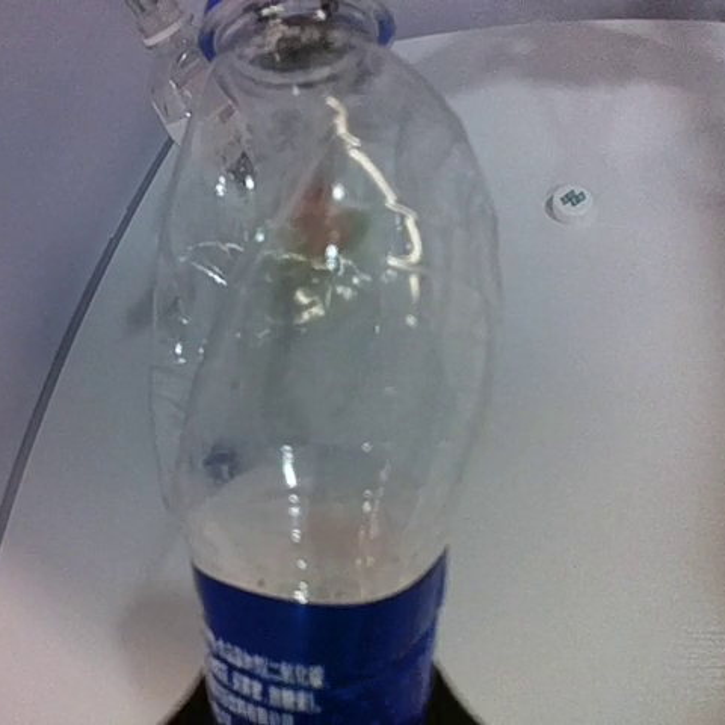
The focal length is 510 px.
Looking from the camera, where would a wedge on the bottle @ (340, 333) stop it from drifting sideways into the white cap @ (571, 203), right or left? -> right
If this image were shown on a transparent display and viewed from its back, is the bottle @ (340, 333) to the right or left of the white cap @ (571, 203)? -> right
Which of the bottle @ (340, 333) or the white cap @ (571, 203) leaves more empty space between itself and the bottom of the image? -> the white cap
